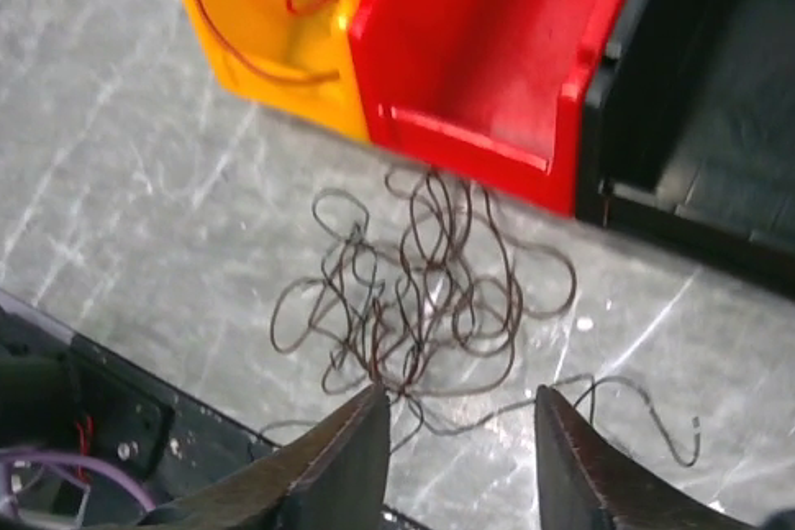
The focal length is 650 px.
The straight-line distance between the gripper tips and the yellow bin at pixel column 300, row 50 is 33.4 cm.
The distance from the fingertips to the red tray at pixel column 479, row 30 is 27.4 cm.
